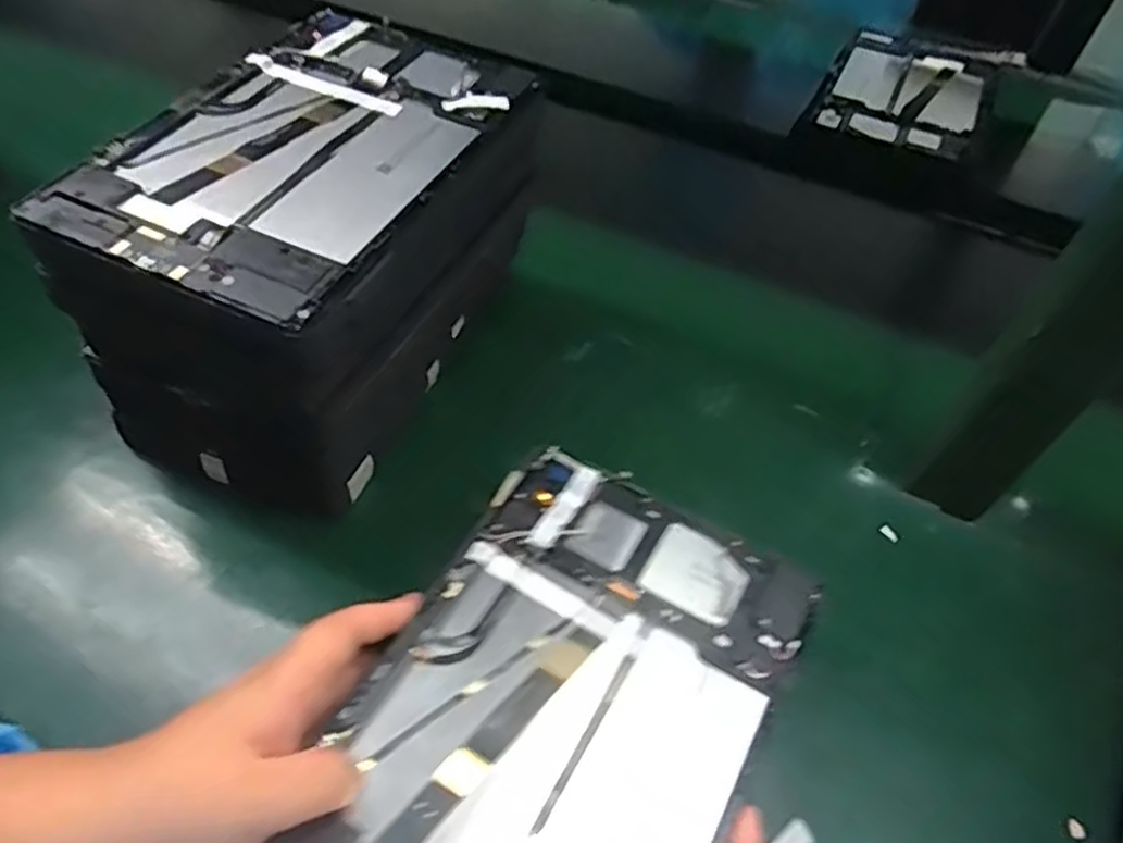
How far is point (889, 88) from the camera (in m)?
0.722
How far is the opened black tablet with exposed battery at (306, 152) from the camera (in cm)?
36.7
